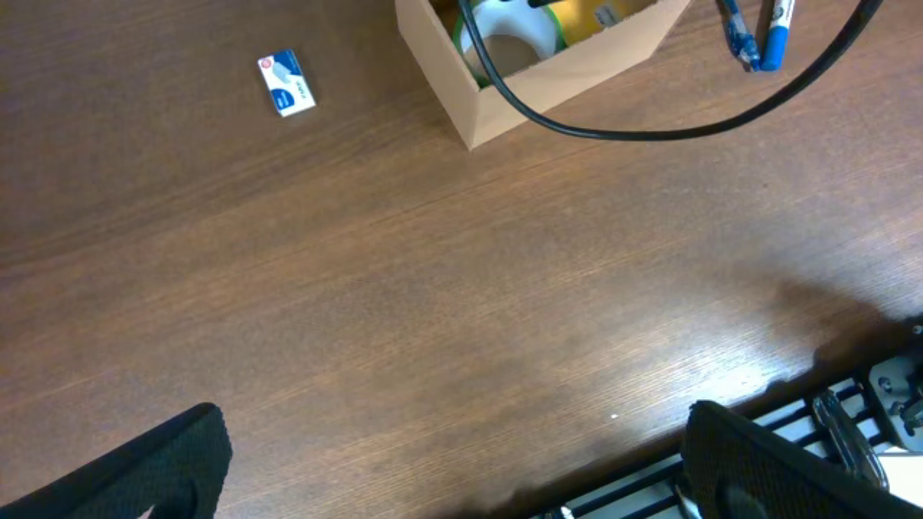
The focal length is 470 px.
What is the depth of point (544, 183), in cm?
40.7
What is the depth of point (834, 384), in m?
0.375
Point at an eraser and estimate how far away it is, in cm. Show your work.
Pixel: (293, 100)
Edges: (274, 53), (297, 111)
Span in the image = √((297 − 274)² + (111 − 53)²) = 62 px
Actual span ≈ 5.5 cm
Depth = focal length × actual span / span in the image = 470 × 5.5 / 62 = 41.7 cm
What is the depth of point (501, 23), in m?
0.402
